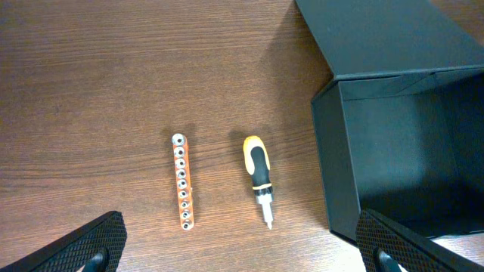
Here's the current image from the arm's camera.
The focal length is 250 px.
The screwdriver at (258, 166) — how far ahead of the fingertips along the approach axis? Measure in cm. 18.5
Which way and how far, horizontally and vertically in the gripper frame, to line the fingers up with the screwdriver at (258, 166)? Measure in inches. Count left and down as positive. [-0.8, 3.7]
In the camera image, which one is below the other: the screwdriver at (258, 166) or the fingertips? the fingertips
